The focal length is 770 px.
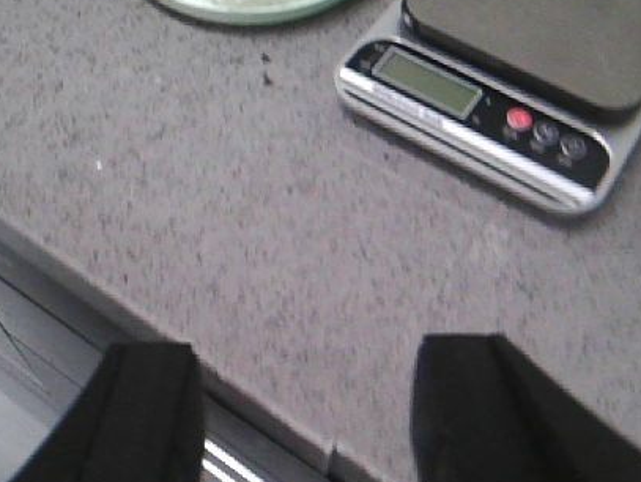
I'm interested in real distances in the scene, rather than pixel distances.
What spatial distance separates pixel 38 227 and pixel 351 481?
0.610 ft

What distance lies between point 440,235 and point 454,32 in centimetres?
10.8

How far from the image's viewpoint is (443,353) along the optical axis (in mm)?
110

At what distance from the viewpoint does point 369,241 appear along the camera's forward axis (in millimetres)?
376

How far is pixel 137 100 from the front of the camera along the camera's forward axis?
1.351 ft

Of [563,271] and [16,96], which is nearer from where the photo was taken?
[563,271]

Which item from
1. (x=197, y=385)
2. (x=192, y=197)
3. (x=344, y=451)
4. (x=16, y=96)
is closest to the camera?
(x=197, y=385)

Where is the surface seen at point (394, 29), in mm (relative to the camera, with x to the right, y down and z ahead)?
(40, -115, 417)

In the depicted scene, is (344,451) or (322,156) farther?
(322,156)

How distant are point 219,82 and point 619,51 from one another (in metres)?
0.209

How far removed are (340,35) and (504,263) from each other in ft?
0.541

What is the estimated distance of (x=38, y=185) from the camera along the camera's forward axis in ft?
1.250

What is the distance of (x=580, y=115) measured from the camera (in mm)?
392

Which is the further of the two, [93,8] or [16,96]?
[93,8]

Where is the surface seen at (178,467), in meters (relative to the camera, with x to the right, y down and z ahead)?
(-0.017, 0.027, 0.095)

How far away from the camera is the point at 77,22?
43.7 centimetres

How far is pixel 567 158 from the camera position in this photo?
0.380 meters

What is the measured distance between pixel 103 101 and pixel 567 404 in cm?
36.0

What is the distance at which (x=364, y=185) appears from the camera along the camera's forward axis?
392mm

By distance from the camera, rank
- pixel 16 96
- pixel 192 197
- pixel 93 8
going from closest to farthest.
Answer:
pixel 192 197 → pixel 16 96 → pixel 93 8

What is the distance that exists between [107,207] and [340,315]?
0.126 meters

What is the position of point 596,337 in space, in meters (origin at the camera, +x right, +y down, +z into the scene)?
(0.123, 0.043, 0.359)

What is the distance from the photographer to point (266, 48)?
0.436 metres
